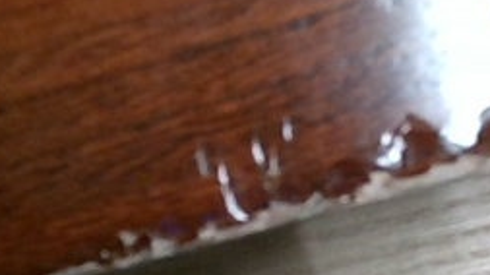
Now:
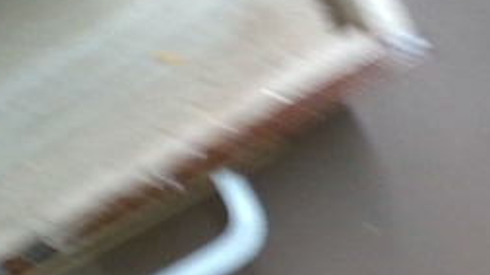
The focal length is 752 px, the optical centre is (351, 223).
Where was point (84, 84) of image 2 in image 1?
out of view
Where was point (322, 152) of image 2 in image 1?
out of view
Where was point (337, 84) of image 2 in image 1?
out of view
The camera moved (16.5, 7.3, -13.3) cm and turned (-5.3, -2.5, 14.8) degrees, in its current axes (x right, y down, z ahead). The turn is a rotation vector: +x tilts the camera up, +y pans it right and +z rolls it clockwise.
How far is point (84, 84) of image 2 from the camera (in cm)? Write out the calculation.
Same point in image 1: out of view, so can't triangulate
Depth: about 30.7 cm
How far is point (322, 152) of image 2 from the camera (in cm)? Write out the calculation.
Same point in image 1: out of view, so can't triangulate
Depth: about 42.6 cm
